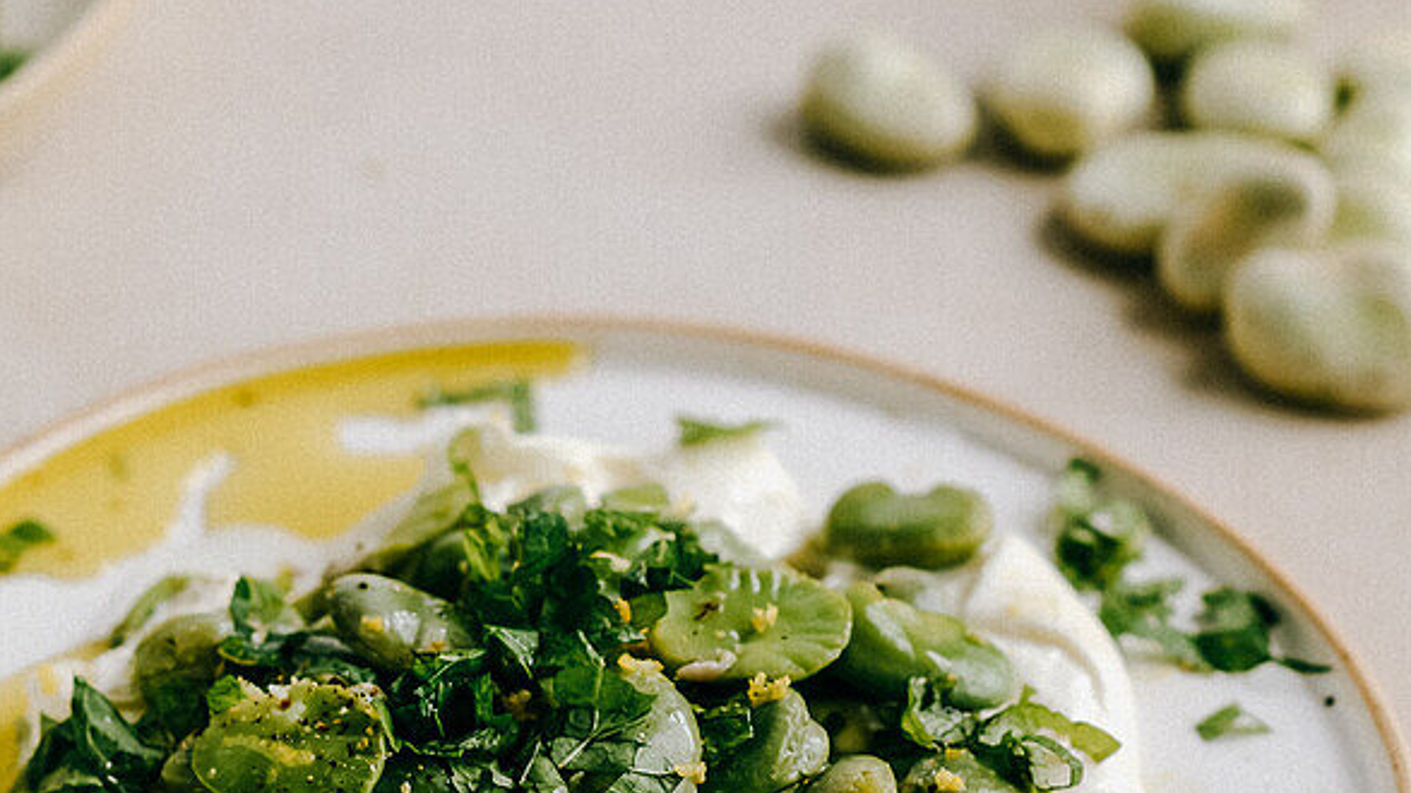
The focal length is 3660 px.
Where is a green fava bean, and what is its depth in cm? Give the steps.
Pixel: (1157, 183)
Opposite edges: (1058, 219), (1282, 140)
Size in the image = sqrt((1282 - 1058)^2 + (219 - 140)^2) = 238 px
Actual size: about 3.5 cm
Distance = focal length * actual size / size in the image = 3660 * 3.5 / 238 = 53.8 cm
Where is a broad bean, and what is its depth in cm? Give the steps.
Pixel: (888, 106)
Opposite edges: (808, 82), (977, 133)
Size in the image = sqrt((977 - 808)^2 + (133 - 82)^2) = 177 px
Actual size: about 2.7 cm
Distance = focal length * actual size / size in the image = 3660 * 2.7 / 177 = 55.8 cm
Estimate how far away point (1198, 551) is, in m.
0.455
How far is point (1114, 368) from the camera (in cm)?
52.0
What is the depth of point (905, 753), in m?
0.400
